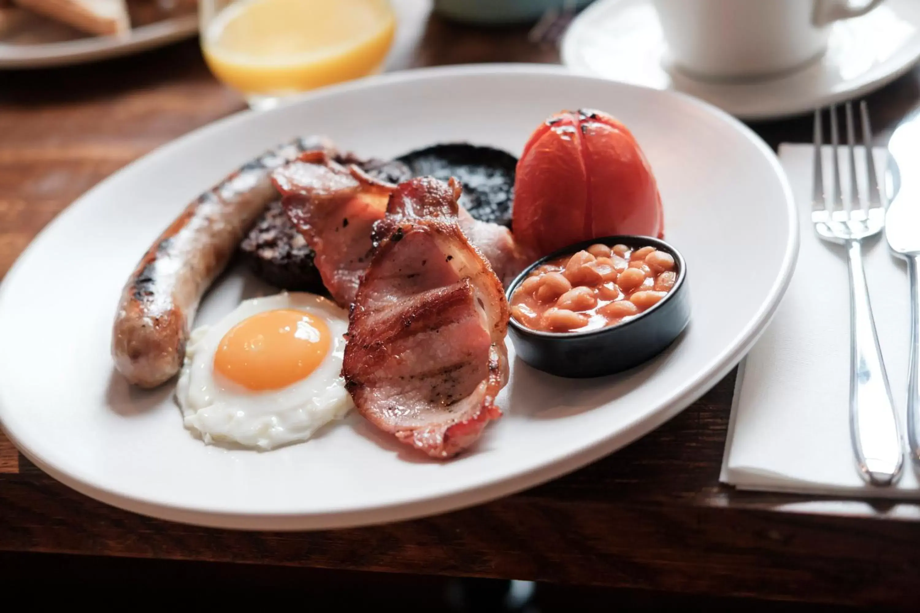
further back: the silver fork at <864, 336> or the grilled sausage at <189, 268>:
The grilled sausage.
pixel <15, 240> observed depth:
66.8 centimetres.
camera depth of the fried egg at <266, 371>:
51.1 centimetres.
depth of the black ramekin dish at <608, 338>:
46.2 centimetres.
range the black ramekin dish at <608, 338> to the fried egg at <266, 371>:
14.1 centimetres.
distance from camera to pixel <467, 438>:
45.2 centimetres.
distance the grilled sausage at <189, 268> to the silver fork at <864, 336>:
28.4 centimetres.
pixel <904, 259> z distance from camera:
50.2 centimetres.
